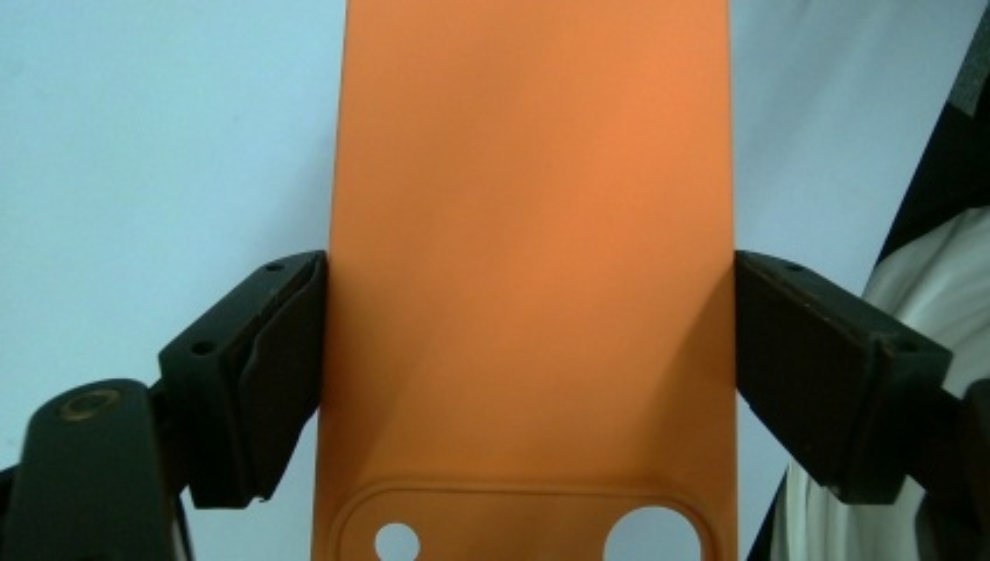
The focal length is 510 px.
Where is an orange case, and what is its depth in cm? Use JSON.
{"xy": [526, 414], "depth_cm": 8.3}
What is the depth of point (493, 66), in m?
0.089
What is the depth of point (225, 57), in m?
0.213
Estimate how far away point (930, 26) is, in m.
0.217
